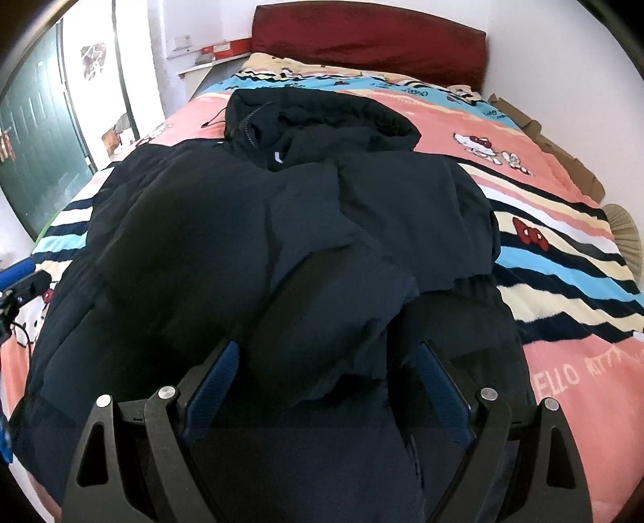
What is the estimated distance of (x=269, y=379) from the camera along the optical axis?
0.352ft

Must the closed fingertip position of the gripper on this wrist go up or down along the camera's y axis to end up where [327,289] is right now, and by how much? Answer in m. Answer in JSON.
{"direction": "up", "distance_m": 0.029}

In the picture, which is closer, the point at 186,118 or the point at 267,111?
the point at 267,111

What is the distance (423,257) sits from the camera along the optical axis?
177mm

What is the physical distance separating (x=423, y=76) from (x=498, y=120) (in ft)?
2.034

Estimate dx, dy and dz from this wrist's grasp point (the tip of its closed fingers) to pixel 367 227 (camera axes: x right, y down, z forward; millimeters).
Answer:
(29, -72, 53)

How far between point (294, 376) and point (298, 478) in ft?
0.180

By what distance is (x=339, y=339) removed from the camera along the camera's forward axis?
117 mm

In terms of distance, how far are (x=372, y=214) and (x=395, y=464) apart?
0.169m

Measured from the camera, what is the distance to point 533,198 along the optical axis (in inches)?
15.63

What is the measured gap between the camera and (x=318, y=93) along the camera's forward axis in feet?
1.271

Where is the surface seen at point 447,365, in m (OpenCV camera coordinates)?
(0.046, 0.035, 0.083)

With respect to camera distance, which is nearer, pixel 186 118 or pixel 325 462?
pixel 325 462

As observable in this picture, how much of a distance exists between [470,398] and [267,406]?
0.314 feet

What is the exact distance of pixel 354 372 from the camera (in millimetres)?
132

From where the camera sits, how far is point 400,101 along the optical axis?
0.736 m

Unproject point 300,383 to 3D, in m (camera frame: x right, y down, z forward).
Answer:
(-0.013, 0.051, 0.107)

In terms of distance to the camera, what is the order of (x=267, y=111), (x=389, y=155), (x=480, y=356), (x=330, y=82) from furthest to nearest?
(x=330, y=82) → (x=267, y=111) → (x=389, y=155) → (x=480, y=356)

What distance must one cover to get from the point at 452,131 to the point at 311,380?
79.8 cm

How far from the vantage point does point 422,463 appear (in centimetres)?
9.6

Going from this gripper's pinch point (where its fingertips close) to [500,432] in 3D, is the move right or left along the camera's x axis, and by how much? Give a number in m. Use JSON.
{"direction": "right", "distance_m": 0.048}

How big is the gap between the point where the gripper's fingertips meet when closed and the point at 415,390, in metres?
0.061

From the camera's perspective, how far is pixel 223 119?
55.7 centimetres

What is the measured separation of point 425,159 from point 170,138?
2.134 ft

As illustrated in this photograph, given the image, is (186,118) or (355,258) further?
(186,118)

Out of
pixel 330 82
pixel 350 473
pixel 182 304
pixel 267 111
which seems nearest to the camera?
pixel 350 473

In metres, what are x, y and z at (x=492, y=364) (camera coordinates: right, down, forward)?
(0.114, 0.063, 0.137)
